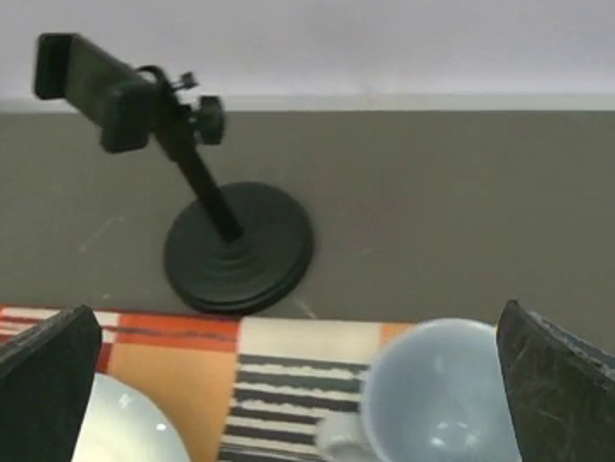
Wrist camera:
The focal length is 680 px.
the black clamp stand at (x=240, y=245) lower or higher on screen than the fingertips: Higher.
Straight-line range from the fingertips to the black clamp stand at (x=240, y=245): 340 mm.
